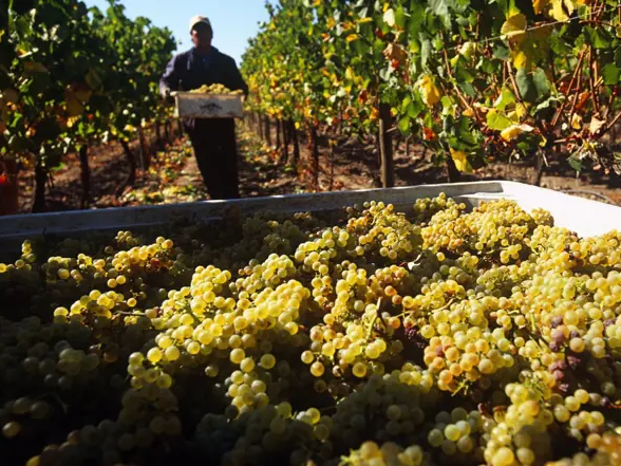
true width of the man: 0.69 metres
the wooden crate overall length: 0.49 metres
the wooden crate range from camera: 4.28 metres
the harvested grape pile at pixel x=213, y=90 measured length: 0.41 metres
